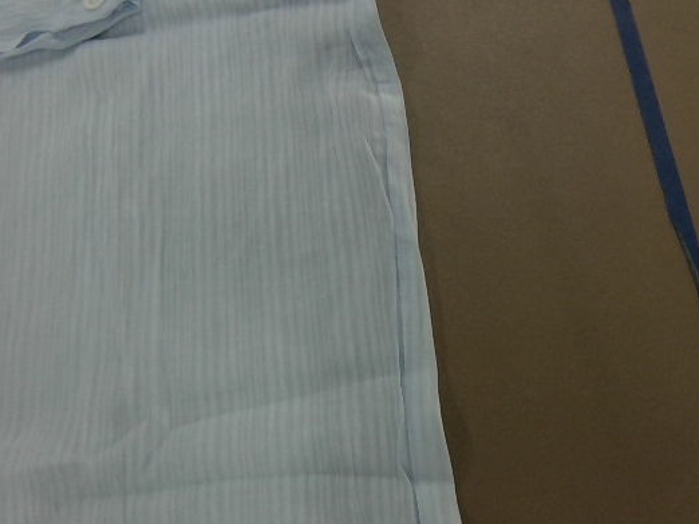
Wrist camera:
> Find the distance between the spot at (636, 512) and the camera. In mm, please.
Its depth is about 256 mm.
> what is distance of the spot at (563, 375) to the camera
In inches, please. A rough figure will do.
11 in or so.
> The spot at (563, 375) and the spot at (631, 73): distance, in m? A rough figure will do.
It comes to 0.16 m.
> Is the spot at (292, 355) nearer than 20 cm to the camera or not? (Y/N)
N.
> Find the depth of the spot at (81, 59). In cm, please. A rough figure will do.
Roughly 35 cm from the viewpoint.
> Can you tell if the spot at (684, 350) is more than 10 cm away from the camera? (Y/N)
Y.
